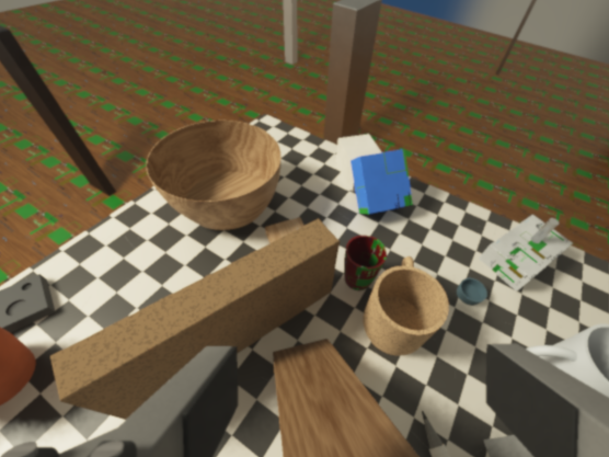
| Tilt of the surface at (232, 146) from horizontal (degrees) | 73 |
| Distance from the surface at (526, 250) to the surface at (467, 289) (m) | 0.102 |
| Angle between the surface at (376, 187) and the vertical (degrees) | 46 |
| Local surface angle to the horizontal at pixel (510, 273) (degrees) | 90 |
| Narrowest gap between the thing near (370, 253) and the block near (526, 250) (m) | 0.164 |
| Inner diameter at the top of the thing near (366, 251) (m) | 0.045 |
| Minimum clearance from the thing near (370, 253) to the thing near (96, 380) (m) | 0.019 |
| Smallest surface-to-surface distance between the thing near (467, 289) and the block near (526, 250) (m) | 0.044 |
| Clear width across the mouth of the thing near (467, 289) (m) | 0.032 |
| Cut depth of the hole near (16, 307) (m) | 0.003 |
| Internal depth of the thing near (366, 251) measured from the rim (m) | 0.060 |
